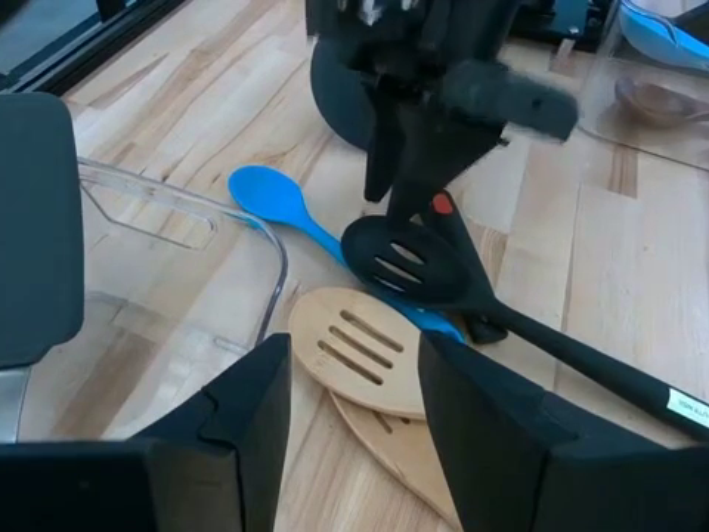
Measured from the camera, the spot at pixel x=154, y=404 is 256 millimetres away.
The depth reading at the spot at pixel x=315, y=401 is 266 millimetres.
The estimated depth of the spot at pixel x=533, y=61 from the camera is 505 millimetres.
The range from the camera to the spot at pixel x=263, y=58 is 476 millimetres.
